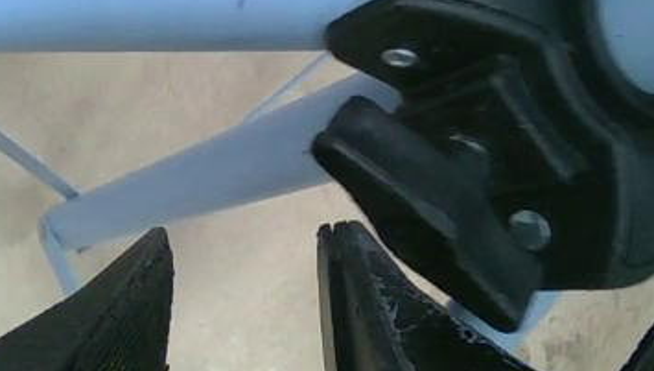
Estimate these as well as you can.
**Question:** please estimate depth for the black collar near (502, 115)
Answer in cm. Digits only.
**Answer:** 10.5

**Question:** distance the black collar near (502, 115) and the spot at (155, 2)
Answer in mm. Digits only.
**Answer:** 55

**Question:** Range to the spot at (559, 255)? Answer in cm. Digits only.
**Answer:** 11.7

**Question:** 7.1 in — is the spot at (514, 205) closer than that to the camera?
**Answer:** Yes

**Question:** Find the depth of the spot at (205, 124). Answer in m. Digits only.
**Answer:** 0.381

